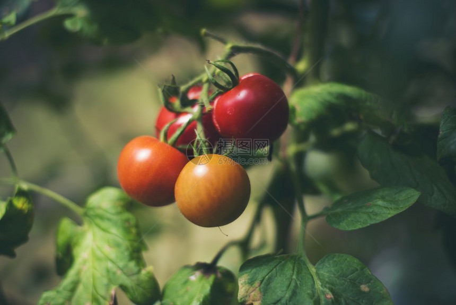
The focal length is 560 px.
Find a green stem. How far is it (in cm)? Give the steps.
Pixel: (300, 209)
Endpoints: (292, 161), (304, 253)
Span in pixels = sqrt((304 - 292)^2 + (253 - 161)^2) = 93 px
Actual span ≈ 5.3 cm
Distance from the camera = focal length * actual span / span in pixels = 560 * 5.3 / 93 = 31.9 cm
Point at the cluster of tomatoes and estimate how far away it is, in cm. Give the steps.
Pixel: (208, 172)
Endpoints: (141, 202), (283, 92)
Span in pixels = sqrt((283 - 141)^2 + (202 - 92)^2) = 180 px
Actual span ≈ 8.9 cm
Distance from the camera = focal length * actual span / span in pixels = 560 * 8.9 / 180 = 27.7 cm
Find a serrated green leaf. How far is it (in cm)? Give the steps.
Pixel: (335, 107)
Endpoints: (290, 106), (385, 107)
Span in pixels = sqrt((385 - 290)^2 + (107 - 106)^2) = 95 px
Actual span ≈ 5.3 cm
Distance from the camera = focal length * actual span / span in pixels = 560 * 5.3 / 95 = 31.2 cm
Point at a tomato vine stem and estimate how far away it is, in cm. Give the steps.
Pixel: (10, 160)
Endpoints: (5, 144), (16, 176)
Span in pixels = sqrt((16 - 5)^2 + (176 - 144)^2) = 34 px
Actual span ≈ 2.0 cm
Distance from the camera = focal length * actual span / span in pixels = 560 * 2.0 / 34 = 32.9 cm
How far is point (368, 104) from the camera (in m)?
0.315
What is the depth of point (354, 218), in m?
0.283
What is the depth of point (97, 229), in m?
0.328
